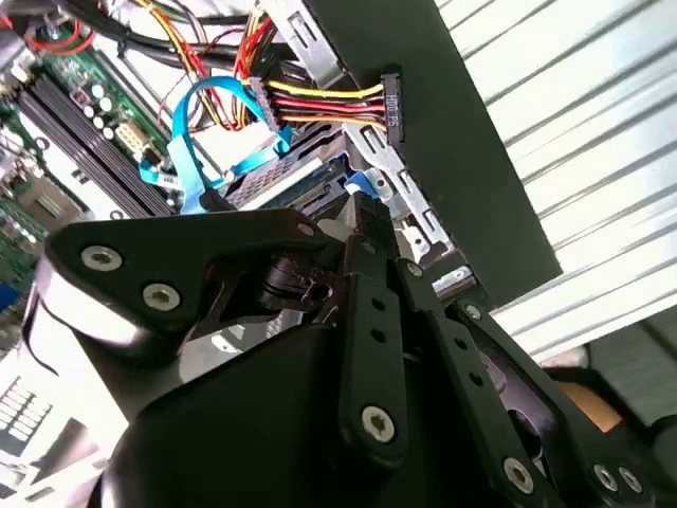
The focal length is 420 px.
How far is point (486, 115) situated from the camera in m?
0.160

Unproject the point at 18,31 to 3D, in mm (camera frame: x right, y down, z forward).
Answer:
(-189, -131, 246)

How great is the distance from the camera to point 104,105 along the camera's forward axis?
299 millimetres

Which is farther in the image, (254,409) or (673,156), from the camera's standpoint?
(673,156)

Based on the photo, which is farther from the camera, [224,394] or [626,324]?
[626,324]

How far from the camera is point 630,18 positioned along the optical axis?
0.295 m

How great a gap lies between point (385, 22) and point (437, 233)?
9.0 cm

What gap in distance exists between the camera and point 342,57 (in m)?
0.149

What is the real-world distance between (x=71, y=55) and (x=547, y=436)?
0.353m

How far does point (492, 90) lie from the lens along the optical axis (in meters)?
0.322

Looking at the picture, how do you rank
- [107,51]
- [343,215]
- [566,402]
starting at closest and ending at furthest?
[566,402]
[343,215]
[107,51]

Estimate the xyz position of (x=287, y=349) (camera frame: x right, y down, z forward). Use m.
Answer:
(-0.010, 0.019, 0.080)

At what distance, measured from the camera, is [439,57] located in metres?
0.149

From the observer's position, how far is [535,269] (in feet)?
0.641

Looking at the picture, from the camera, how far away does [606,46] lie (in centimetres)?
30.5

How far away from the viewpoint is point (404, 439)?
0.065 m

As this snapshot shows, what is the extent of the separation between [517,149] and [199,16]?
265 mm

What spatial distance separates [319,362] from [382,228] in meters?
0.074

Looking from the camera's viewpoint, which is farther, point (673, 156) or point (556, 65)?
point (673, 156)

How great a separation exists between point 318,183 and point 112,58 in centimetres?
21.3

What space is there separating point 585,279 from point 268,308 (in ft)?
1.305

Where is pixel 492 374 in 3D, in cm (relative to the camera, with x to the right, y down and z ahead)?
(4.1, 3.3, 11.1)

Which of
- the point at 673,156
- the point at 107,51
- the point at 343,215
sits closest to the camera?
the point at 343,215
